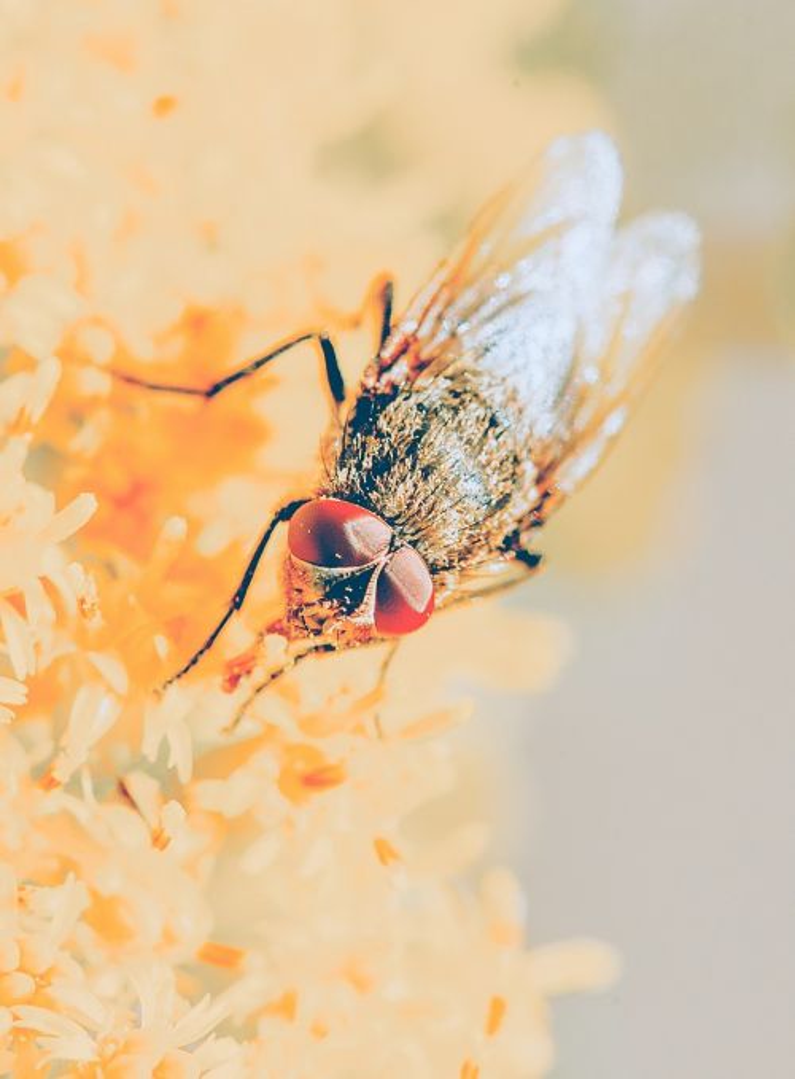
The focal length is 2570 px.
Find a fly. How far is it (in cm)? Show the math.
Location: (476, 406)
Edge pixels: (166, 683), (619, 163)
Size in the image = sqrt((619 - 166)**2 + (683 - 163)**2) = 690 px
Physical size ~ 1.2 cm
Distance = focal length * physical size / size in the image = 2570 * 1.2 / 690 = 4.5 cm
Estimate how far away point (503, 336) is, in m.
0.04
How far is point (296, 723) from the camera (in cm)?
4.3
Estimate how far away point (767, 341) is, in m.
0.06
